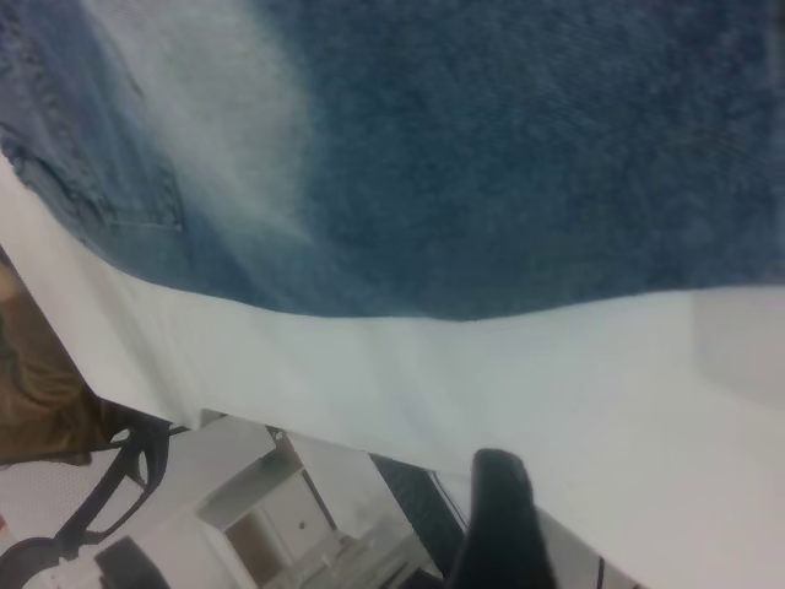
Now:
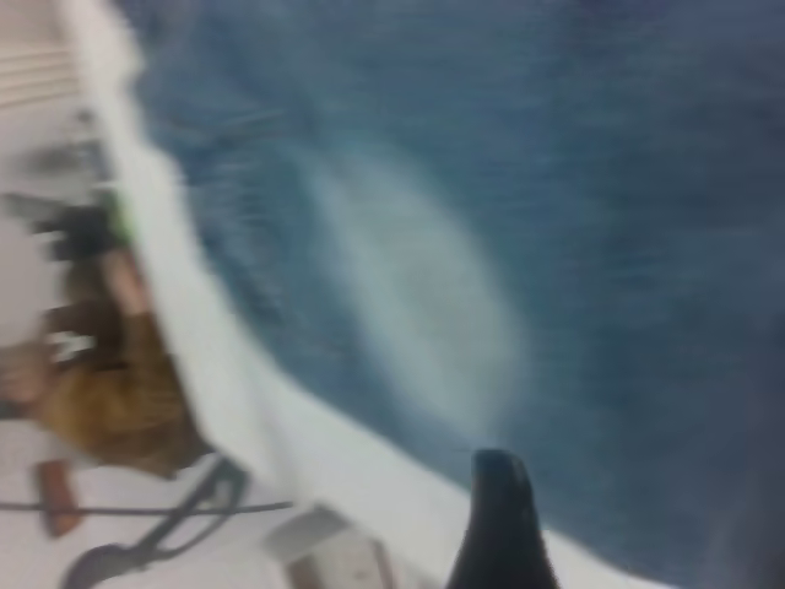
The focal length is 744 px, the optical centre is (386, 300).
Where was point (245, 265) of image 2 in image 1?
[60, 161]
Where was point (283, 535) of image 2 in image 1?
[220, 499]
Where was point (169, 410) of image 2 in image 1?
[68, 391]
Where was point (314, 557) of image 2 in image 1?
[255, 516]
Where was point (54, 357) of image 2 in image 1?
out of view
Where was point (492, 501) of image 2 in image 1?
on the gripper
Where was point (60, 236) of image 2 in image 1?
out of view
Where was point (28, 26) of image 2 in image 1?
out of view
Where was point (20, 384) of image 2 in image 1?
out of view
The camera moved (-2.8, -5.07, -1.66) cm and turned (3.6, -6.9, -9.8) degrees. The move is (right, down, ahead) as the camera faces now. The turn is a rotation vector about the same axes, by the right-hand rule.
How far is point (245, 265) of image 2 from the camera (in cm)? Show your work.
Same point in image 1: (60, 161)
Lens distortion: small
Without the rotation = (60, 161) rotated by (-3.6, 6.9, 9.8) degrees = (187, 170)
Disparity in y = 170 − 265 = -95 px
Pixels from centre = 170 − 300 = -130 px
Depth = (focal length × move down − pixels from centre × move ahead) / disparity = (744 × (-5.07) − (-130) × (-1.66)) / (-95) = (-3772.08 − 215.8) / (-95) = -3987.88 / (-95) = 42.0 cm
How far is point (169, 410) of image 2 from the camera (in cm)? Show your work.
Same point in image 1: (68, 391)
Lens distortion: small
Without the rotation = (68, 391) rotated by (-3.6, 6.9, 9.8) degrees = (153, 387)
Disparity in y = 387 − 410 = -23 px
Pixels from centre = 387 − 300 = 87 px
Depth = (focal length × move down − pixels from centre × move ahead) / disparity = (744 × (-5.07) − 87 × (-1.66)) / (-23) = (-3772.08 − (-144.42)) / (-23) = -3627.66 / (-23) = 157.7 cm
